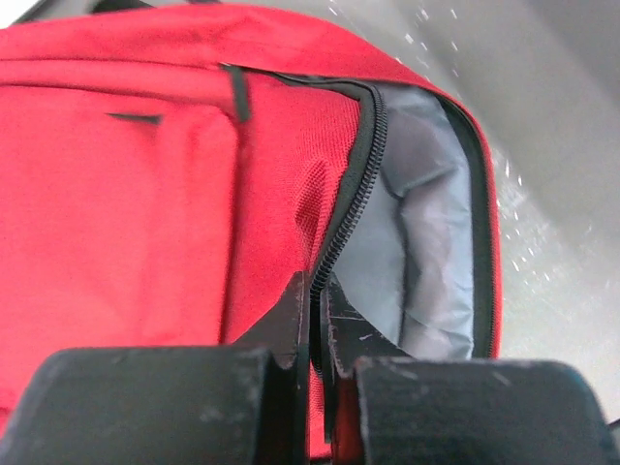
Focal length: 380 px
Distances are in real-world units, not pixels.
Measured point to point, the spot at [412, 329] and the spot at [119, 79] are 253 millimeters apart.
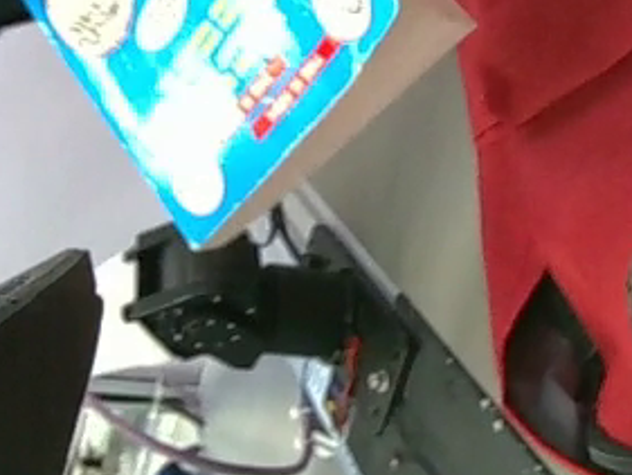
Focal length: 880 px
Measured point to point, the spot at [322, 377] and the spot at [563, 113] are 365 millimeters apart.
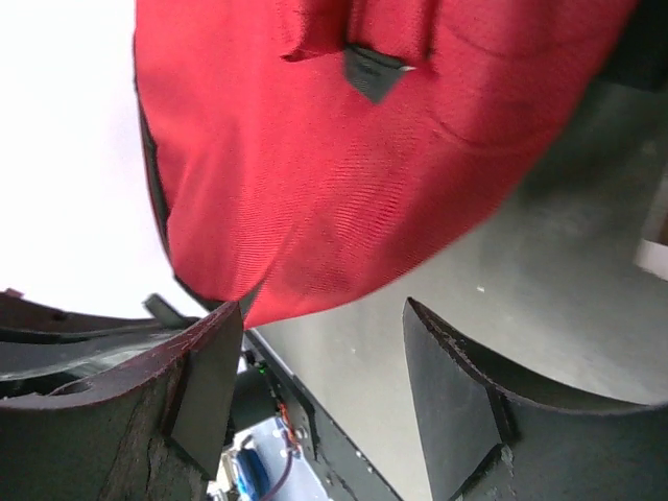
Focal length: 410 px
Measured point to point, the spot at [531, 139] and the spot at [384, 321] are 161 millimeters apart.
